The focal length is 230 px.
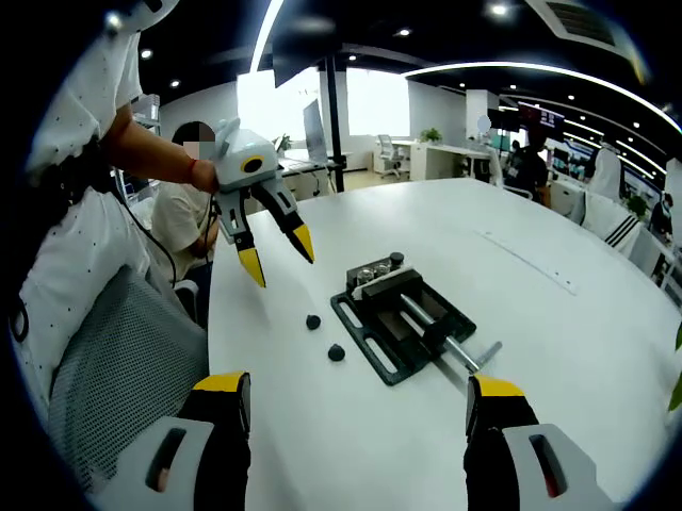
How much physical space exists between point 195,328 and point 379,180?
410.2 centimetres

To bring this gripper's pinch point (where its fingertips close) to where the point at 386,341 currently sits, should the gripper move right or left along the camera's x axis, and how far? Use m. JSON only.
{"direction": "right", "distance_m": 0.035}

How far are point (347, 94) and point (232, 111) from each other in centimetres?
228.7

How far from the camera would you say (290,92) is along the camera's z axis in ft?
9.941

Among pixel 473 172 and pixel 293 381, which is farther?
pixel 473 172

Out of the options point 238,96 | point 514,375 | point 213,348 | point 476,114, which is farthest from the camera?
point 476,114

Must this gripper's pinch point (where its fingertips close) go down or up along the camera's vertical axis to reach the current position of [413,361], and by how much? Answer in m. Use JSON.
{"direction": "down", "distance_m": 0.031}

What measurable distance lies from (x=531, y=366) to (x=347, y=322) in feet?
0.813

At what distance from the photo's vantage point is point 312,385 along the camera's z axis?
211mm

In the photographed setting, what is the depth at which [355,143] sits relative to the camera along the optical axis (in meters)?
4.179

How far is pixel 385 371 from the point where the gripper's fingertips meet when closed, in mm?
105

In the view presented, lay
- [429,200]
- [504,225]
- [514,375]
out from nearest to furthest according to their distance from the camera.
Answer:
[514,375], [504,225], [429,200]

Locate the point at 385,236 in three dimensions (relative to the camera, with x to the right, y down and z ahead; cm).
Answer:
(7.1, -7.0, 47.5)

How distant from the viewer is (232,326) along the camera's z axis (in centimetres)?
28.0

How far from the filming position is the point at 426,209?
615 mm

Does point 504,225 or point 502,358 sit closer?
point 502,358

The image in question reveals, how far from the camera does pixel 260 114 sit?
3.230m

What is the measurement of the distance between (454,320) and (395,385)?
0.104 meters

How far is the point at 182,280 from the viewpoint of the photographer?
69.9 cm

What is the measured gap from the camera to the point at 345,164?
0.910 meters

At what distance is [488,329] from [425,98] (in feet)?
18.959

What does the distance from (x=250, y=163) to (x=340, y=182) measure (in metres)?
0.785

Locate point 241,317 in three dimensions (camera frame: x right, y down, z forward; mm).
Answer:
(-160, 70, 293)

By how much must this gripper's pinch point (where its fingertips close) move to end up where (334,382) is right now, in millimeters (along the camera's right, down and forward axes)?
(-23, 57, 89)

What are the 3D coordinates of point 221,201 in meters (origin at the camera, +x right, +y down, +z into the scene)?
(-0.160, -0.083, 0.233)

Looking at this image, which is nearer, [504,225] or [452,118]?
[504,225]

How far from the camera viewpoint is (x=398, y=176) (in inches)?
158.81
